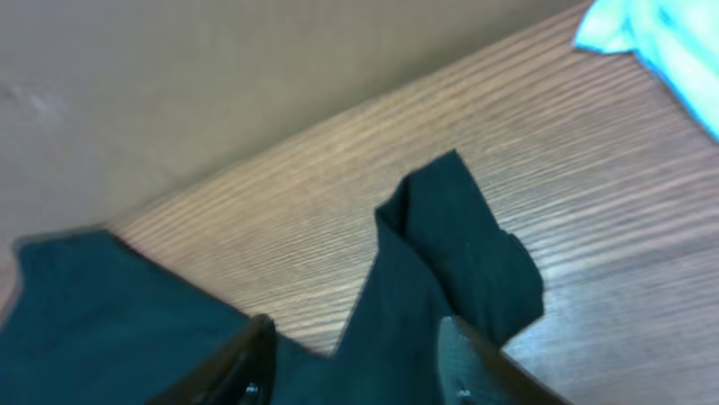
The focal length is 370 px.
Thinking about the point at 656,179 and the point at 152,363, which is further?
the point at 152,363

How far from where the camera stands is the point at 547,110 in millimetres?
224

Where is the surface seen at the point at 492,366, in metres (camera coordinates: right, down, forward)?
(0.024, 0.029, 0.065)

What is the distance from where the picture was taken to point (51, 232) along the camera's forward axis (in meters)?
0.35

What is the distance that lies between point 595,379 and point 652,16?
200mm

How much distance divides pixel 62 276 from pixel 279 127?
259 millimetres

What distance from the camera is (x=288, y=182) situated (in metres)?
0.28

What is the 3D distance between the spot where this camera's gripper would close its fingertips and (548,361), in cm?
12.7

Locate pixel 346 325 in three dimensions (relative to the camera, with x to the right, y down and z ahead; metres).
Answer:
(-0.006, 0.075, 0.219)

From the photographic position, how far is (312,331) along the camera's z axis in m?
0.23

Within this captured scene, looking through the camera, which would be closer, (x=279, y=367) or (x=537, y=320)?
(x=537, y=320)

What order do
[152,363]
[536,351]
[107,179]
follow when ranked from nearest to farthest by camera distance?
1. [536,351]
2. [152,363]
3. [107,179]

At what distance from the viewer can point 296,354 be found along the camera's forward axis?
0.736ft

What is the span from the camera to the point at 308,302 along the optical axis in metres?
0.24

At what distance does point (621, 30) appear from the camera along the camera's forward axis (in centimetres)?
21.6

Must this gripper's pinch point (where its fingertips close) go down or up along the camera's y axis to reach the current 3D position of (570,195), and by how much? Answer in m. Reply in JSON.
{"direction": "up", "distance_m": 0.038}

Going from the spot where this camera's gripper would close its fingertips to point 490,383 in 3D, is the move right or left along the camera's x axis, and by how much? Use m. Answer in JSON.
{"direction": "right", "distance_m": 0.023}

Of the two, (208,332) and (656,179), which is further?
(208,332)

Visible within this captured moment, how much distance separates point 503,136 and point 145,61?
0.23 metres

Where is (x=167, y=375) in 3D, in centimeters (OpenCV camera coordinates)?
(-13.4, 12.4, 25.8)

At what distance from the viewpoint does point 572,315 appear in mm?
175

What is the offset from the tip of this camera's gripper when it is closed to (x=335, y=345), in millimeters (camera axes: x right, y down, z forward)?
(-12, 51, 122)

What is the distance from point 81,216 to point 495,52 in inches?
15.24

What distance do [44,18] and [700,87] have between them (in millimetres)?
341

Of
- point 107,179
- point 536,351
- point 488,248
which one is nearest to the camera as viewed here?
point 536,351

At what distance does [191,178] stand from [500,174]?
0.859 ft

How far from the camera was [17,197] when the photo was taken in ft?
0.97
